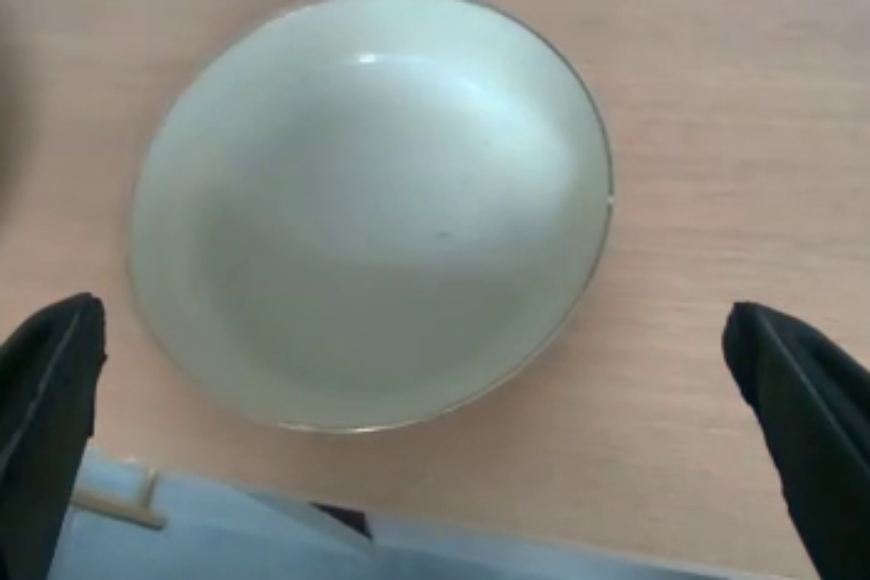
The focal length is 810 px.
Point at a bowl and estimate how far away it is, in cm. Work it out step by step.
Position in the image: (373, 197)
Edges: (132, 210), (610, 210)
Size in the image = 610 - 132 = 478 px
Actual size ≈ 14.5 cm
Depth = focal length × actual size / size in the image = 810 × 14.5 / 478 = 24.6 cm
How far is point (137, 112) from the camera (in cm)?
28.2
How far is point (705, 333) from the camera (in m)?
0.215
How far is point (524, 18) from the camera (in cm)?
26.5
